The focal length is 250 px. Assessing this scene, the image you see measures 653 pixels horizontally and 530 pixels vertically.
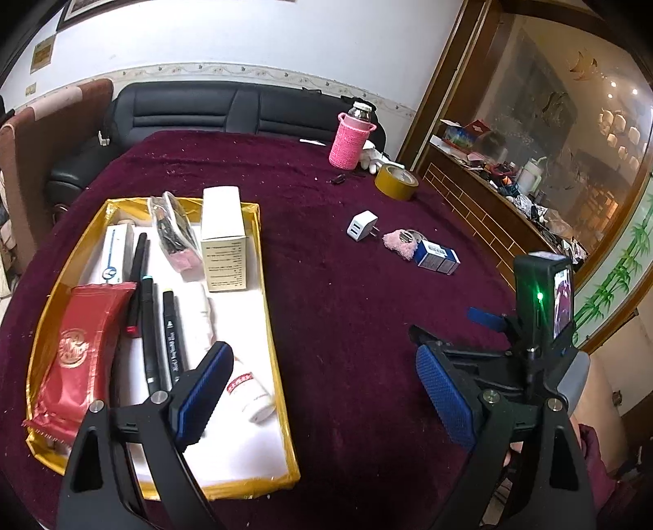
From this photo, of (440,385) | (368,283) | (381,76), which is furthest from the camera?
(381,76)

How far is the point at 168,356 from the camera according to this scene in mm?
172

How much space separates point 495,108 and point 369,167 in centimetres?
126.4

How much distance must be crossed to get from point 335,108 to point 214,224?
1578 mm

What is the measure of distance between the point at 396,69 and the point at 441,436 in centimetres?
211.1

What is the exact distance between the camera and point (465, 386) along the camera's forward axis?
0.074 metres

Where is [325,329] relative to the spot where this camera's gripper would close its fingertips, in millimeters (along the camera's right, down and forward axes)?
(-1, 25, 135)

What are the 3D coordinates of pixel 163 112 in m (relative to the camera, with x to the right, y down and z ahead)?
(-0.951, -0.950, 1.008)

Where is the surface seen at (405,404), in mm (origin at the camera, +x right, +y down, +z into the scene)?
(81, 134, 224)

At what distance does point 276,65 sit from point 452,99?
1.166 m

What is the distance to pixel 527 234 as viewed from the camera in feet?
2.649

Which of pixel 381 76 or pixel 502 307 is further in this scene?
pixel 381 76

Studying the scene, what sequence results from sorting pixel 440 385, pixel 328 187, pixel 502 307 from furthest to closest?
pixel 328 187 → pixel 502 307 → pixel 440 385

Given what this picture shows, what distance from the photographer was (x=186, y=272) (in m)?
0.252

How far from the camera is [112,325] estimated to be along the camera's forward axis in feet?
0.486

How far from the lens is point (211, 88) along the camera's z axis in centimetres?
106.3

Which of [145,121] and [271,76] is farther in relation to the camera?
[271,76]

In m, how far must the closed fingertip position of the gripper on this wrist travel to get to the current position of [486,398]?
0.086

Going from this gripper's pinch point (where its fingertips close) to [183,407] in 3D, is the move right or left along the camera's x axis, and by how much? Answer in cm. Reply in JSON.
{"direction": "left", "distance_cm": 4.6}

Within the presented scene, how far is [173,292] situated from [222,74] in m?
1.697

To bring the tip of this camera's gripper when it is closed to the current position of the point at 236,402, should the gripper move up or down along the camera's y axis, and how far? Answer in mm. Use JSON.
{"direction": "down", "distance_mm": 60}

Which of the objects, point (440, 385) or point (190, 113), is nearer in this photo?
point (440, 385)

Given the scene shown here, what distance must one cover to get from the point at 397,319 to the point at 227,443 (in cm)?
24.1

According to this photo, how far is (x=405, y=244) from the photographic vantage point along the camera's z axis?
402 millimetres

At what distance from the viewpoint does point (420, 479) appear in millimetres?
165

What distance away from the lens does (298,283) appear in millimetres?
302

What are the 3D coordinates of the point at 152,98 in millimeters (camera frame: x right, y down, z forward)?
(-1022, -1040, 930)
